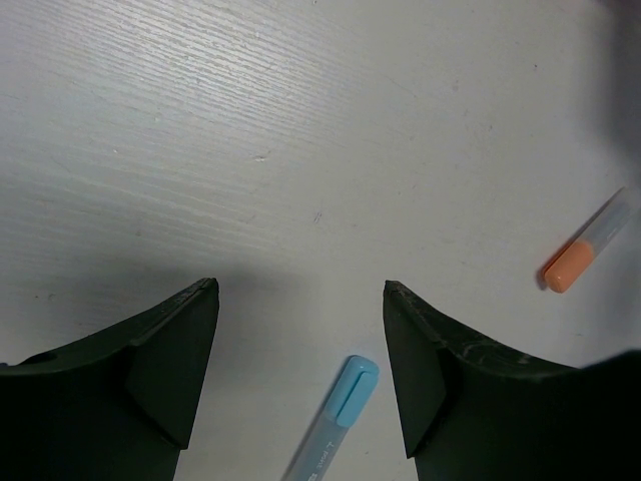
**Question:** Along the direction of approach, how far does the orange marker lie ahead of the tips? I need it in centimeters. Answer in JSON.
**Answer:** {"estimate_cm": 11.1}

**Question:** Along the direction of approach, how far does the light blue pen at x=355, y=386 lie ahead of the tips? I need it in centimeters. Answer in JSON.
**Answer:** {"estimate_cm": 1.0}

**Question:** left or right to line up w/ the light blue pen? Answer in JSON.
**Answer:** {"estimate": "right"}

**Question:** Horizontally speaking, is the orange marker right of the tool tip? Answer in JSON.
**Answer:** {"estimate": true}

